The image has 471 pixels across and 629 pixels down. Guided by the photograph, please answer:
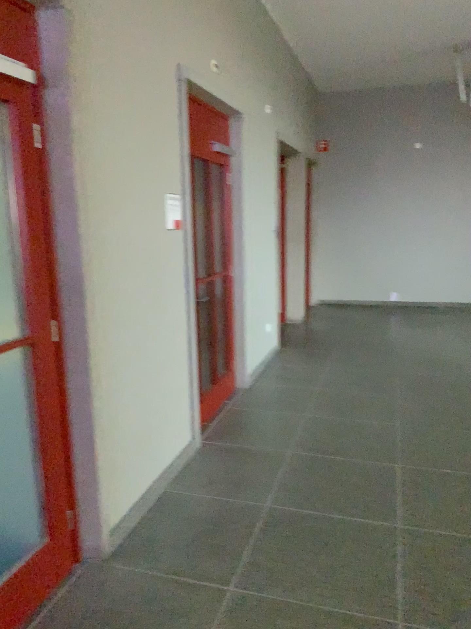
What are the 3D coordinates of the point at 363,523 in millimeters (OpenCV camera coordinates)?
(659, 1103, 2666)

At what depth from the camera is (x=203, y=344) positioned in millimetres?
3924

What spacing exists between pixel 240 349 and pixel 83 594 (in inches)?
109

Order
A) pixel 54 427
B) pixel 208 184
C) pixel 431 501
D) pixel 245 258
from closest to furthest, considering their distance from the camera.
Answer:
pixel 54 427 < pixel 431 501 < pixel 208 184 < pixel 245 258

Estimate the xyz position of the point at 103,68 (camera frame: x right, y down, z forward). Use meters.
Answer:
(-0.59, -1.07, 2.34)

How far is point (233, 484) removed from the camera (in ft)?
10.1

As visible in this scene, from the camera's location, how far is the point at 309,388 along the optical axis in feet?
15.6

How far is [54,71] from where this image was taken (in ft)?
6.60

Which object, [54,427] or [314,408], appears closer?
[54,427]

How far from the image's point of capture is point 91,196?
2.25 m

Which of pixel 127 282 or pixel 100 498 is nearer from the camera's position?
pixel 100 498

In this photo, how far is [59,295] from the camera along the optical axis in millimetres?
2172

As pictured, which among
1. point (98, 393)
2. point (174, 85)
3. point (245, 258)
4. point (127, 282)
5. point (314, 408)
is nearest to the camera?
point (98, 393)

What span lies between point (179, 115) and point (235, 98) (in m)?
1.22

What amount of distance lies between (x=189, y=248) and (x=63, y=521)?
1731 mm

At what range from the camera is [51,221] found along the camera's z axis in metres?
2.11

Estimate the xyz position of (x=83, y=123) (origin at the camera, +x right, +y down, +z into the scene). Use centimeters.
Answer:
(-63, -77, 217)

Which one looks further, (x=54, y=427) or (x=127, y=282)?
(x=127, y=282)

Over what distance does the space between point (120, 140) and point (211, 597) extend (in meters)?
2.09

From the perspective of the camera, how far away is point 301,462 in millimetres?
3350

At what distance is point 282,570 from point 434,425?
203cm

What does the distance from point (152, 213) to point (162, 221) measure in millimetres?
135

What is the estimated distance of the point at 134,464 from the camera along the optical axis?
8.99ft
